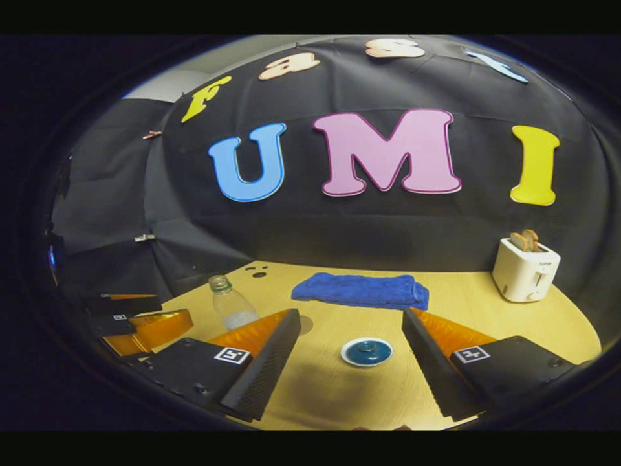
<question>Can you tell me whether the surface at (410, 376) or the surface at (255, 248) is closer to the camera?
[A] the surface at (410, 376)
[B] the surface at (255, 248)</question>
<answer>[A]</answer>
<question>Figure out whether the surface at (300, 257) or the surface at (327, 191) is nearer the camera.
[A] the surface at (327, 191)
[B] the surface at (300, 257)</question>
<answer>[A]</answer>
<question>What's the z-distance of the surface at (202, 184) from the camera?
[A] 118.6 inches
[B] 59.5 inches
[C] 29.9 inches
[D] 236.0 inches</question>
<answer>[C]</answer>
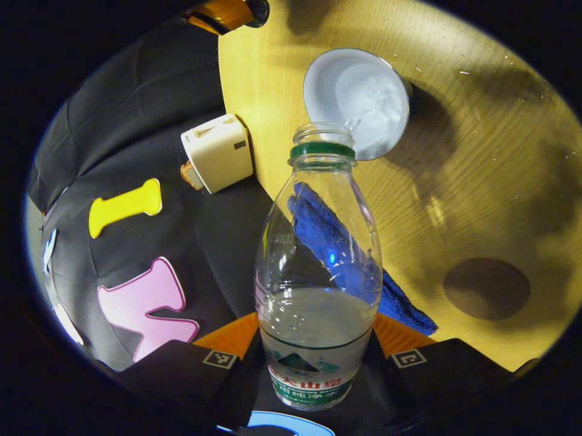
<question>Can you tell me whether the surface at (456, 250) or the surface at (193, 106) is closer to the camera?
[A] the surface at (456, 250)
[B] the surface at (193, 106)</question>
<answer>[A]</answer>
<question>Figure out whether the surface at (327, 251) or the surface at (441, 329) is nearer the camera.
[A] the surface at (441, 329)
[B] the surface at (327, 251)</question>
<answer>[B]</answer>
<question>What's the z-distance of the surface at (264, 295) from the camera?
[A] 0.9 inches
[B] 1.7 inches
[C] 0.4 inches
[D] 3.4 inches</question>
<answer>[D]</answer>
